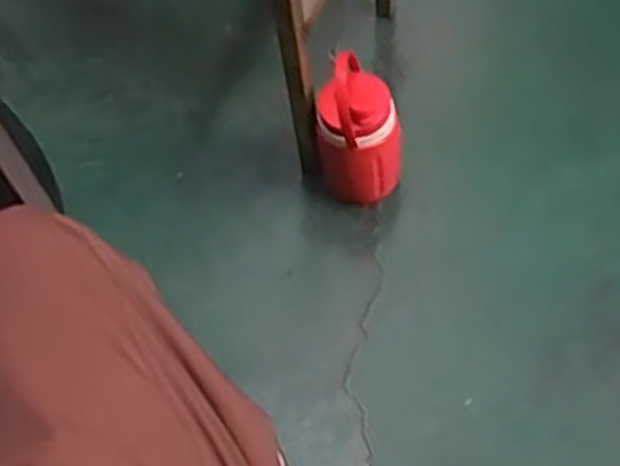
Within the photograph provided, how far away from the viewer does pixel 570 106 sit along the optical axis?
5.120 ft

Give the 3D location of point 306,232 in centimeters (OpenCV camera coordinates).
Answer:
(-0.5, -0.1, 137.9)

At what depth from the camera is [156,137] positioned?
1533 mm

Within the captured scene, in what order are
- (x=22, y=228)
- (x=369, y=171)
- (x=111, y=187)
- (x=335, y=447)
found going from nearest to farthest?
(x=22, y=228)
(x=335, y=447)
(x=369, y=171)
(x=111, y=187)

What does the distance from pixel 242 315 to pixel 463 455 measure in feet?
1.254

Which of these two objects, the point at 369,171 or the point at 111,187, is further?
the point at 111,187

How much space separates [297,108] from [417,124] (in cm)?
24.3

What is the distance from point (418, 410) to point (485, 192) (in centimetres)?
40.0

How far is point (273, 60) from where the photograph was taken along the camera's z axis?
5.102 feet

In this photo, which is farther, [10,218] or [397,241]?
[397,241]

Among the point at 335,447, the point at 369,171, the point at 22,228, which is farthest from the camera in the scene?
the point at 369,171

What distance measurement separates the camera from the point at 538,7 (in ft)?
5.533

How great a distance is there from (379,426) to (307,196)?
15.19 inches

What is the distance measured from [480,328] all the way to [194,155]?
57.2cm

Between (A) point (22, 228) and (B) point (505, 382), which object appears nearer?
(A) point (22, 228)

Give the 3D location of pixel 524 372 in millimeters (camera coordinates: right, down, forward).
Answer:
(310, 202, 1268)

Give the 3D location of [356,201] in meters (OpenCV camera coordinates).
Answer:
(0.074, -0.050, 1.388)

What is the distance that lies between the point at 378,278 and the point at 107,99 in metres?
0.592

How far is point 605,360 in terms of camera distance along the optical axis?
1267 millimetres

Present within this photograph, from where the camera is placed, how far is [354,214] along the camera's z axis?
139.1 cm

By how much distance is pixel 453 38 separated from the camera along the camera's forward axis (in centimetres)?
164.8

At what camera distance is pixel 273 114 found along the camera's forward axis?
4.950ft

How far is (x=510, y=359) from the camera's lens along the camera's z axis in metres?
1.282
